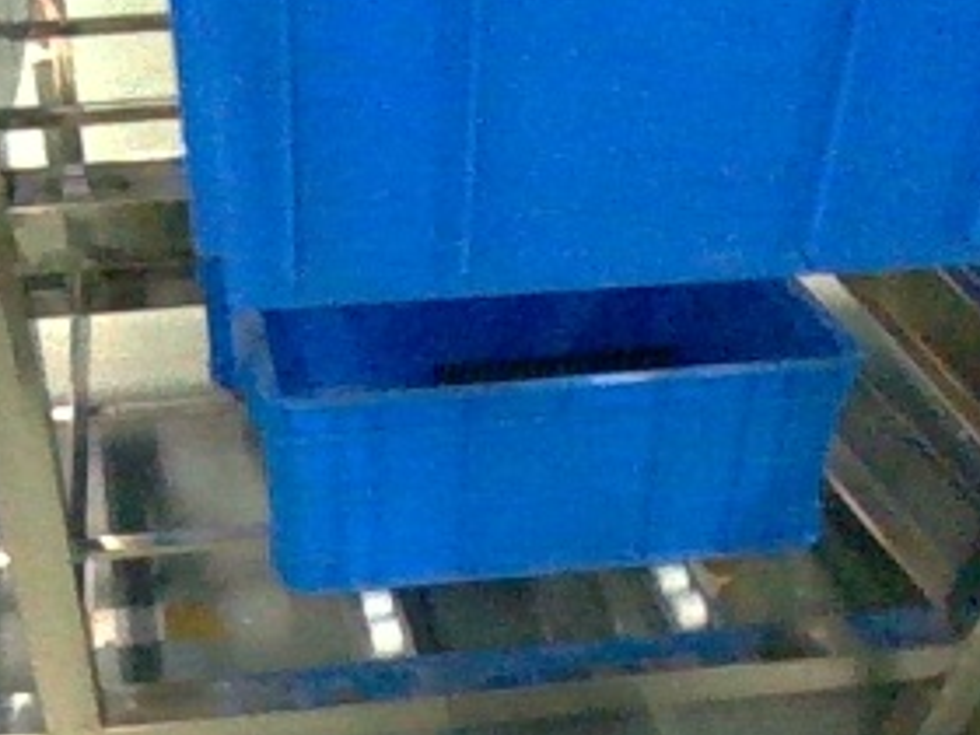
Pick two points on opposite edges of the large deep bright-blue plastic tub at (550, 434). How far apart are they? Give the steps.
Actual size ≈ 40.5 cm
Endpoints: (264, 454), (837, 416)
Size in pixels = sqrt((837 - 264)^2 + (454 - 416)^2) = 574 px
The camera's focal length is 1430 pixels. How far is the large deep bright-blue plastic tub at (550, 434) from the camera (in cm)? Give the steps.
Distance from the camera = focal length * actual size / size in pixels = 1430 * 40.5 / 574 = 100.9 cm
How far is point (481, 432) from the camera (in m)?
0.977
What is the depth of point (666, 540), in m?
1.051
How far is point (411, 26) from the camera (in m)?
0.481
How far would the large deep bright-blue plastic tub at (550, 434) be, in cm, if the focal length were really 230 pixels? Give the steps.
Distance from the camera = focal length * actual size / size in pixels = 230 * 40.5 / 574 = 16.2 cm
